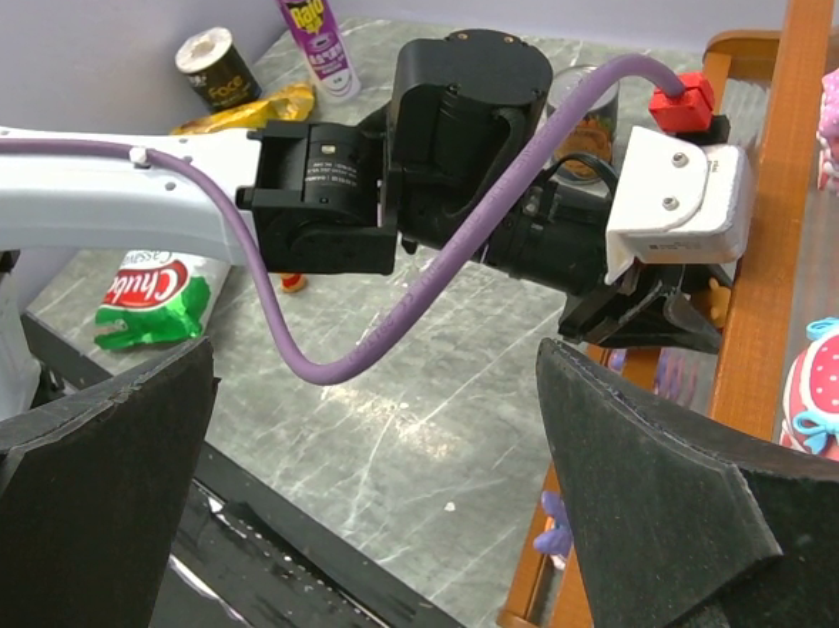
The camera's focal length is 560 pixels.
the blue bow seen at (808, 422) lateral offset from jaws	121 millimeters to the right
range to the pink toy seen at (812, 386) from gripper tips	124 millimeters
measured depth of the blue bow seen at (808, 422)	154 millimeters
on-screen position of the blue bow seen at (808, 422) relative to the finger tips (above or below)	below
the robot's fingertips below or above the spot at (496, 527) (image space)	above
